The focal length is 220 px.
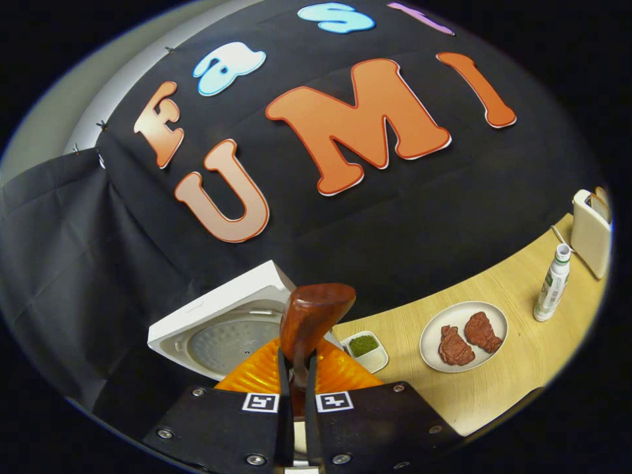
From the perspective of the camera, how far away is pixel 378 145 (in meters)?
0.436

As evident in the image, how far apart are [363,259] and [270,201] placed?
1.024 ft

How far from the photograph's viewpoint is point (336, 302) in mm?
82

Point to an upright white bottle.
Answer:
(552, 282)

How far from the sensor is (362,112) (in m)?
0.402

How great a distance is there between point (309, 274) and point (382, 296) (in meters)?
0.255

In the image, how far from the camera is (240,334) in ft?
0.687

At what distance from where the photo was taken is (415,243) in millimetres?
539

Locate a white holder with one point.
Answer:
[589, 234]

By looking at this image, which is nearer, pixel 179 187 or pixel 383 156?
pixel 383 156

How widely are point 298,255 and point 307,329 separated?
20.24 inches

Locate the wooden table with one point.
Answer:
[529,369]

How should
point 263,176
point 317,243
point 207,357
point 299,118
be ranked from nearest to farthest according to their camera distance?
point 207,357
point 299,118
point 263,176
point 317,243

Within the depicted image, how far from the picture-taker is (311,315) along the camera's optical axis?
0.082m

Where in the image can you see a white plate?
(498, 316)

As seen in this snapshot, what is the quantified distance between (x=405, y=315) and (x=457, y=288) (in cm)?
17.1

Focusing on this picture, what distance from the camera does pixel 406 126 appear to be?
1.317 ft

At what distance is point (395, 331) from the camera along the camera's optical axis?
474mm

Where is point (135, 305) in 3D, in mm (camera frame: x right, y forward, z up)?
(-857, 682, -378)

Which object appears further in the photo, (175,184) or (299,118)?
(175,184)

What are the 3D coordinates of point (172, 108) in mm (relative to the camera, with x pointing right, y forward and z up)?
(-426, 415, 458)
